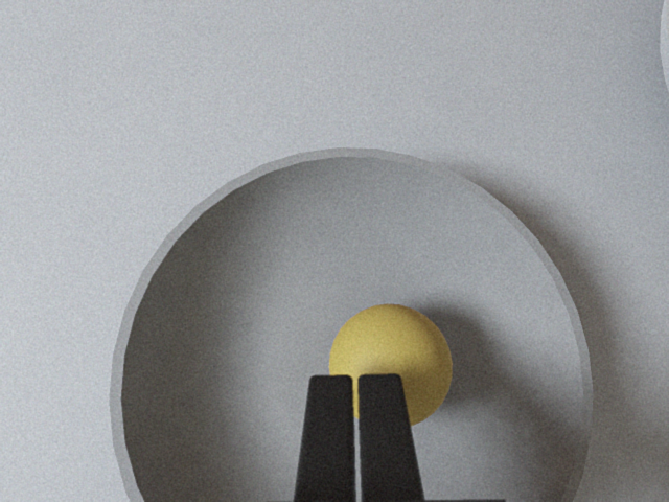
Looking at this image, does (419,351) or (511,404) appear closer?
(419,351)

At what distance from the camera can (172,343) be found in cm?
14.1

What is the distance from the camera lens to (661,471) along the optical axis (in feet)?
0.530

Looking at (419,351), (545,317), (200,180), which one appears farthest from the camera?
(200,180)

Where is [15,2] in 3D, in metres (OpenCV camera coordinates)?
(-0.119, -0.093, 0.177)

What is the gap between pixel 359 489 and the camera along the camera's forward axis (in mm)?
148

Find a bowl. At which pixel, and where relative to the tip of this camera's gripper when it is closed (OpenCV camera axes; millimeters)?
(285,303), offset (-21, -17, 46)

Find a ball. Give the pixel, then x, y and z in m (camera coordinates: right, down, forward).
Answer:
(396,351), at (0.016, 0.026, 0.123)

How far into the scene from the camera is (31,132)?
167mm

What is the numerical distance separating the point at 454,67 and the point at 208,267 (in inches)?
4.84

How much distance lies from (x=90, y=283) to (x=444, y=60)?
155 millimetres

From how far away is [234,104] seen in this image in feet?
0.577

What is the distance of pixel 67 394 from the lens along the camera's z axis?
15.1 centimetres

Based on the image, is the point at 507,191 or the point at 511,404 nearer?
the point at 511,404

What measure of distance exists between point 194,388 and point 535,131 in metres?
0.155

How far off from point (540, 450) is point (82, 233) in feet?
0.533

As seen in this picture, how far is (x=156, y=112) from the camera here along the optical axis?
172 millimetres

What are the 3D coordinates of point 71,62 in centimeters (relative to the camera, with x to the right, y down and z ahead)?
(-9.7, -6.9, 17.4)

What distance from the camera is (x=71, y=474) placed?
0.479ft
